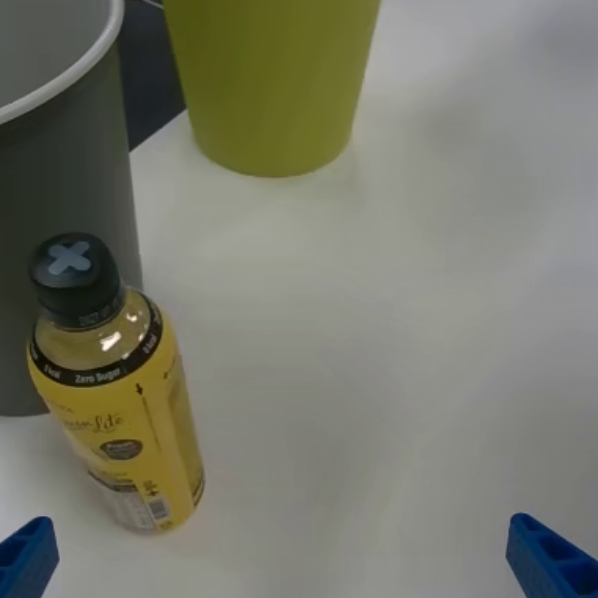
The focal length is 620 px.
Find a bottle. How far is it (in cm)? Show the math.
Pixel: (116, 377)
Endpoints: (55, 417), (176, 344)
Span in pixels = sqrt((176 - 55)^2 + (417 - 344)^2) = 141 px
Physical span: about 6.0 cm
Distance = focal length * physical span / span in pixels = 620 * 6.0 / 141 = 26.4 cm
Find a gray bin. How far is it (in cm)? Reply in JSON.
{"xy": [18, 112], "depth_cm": 23.9}
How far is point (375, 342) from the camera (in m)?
0.464
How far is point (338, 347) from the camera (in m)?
0.460
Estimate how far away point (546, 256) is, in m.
0.523
